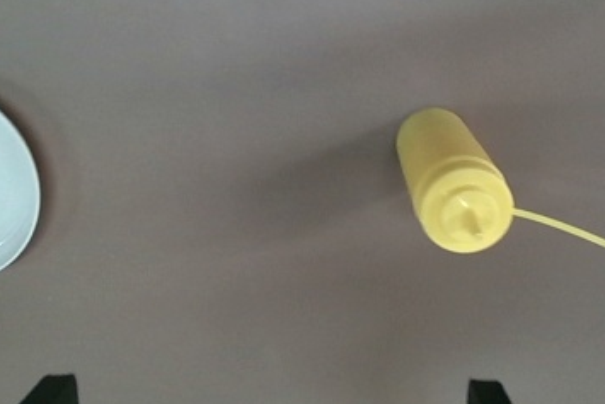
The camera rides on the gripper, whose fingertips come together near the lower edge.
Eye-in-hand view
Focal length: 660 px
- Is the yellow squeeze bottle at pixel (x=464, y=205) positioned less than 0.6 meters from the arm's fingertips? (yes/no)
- yes
